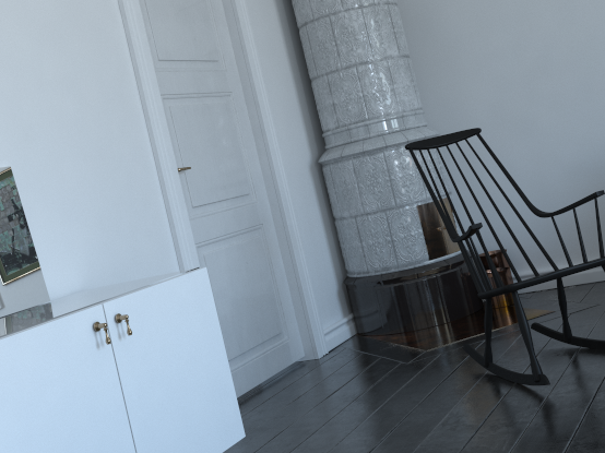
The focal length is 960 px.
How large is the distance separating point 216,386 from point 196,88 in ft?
6.17

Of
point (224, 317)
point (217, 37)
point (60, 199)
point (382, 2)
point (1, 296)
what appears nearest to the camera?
point (1, 296)

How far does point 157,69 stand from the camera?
14.7 feet

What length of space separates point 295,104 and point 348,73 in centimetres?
40

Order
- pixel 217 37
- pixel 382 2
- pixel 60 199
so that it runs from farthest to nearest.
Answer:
1. pixel 382 2
2. pixel 217 37
3. pixel 60 199

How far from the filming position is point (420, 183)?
5.37m

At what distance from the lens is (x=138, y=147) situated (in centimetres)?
413

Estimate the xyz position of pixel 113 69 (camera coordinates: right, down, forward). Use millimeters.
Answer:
(-814, -675, 4072)

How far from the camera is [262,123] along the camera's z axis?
5.15 meters

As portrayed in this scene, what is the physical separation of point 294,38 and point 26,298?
2.93 metres

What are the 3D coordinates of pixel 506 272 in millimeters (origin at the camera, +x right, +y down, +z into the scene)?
(1138, 252, 5455)

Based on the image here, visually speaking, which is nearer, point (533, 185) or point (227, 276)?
point (227, 276)

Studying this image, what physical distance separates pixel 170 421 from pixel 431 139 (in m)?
1.93

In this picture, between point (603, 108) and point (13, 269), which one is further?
point (603, 108)

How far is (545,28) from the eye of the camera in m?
5.48

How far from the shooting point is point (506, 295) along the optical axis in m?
5.44

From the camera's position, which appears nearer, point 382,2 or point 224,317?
point 224,317

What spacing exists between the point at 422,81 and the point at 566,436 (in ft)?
10.4

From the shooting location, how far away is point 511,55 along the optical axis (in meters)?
5.59

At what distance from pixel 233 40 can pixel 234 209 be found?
958 mm

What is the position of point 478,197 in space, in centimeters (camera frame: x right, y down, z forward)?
(106, -18, 580)

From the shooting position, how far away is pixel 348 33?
5.35 m

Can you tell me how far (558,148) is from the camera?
18.2 feet
